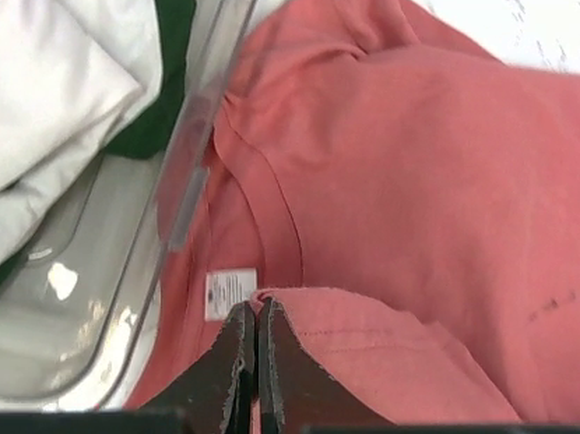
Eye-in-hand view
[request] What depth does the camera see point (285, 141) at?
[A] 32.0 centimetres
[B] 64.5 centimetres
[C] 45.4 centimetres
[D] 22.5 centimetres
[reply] [A] 32.0 centimetres
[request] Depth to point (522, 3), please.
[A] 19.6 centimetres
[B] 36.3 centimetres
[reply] [B] 36.3 centimetres
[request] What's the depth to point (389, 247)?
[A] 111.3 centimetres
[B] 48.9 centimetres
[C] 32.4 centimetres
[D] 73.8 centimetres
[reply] [C] 32.4 centimetres
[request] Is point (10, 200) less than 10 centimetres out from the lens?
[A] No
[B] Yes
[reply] [A] No
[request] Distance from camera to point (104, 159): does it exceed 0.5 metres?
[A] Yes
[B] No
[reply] [B] No
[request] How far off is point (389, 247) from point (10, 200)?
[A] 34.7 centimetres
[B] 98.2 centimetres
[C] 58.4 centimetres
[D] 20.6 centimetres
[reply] [D] 20.6 centimetres
